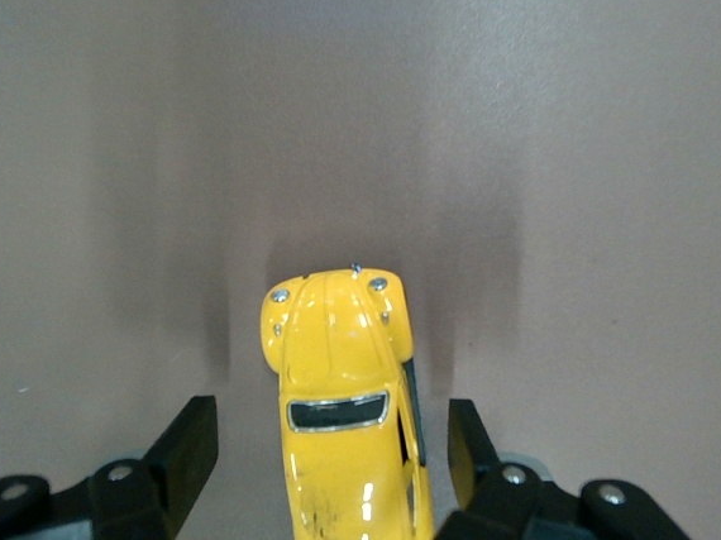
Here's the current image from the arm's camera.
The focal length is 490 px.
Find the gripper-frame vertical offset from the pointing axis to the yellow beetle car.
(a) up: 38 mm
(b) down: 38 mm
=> a
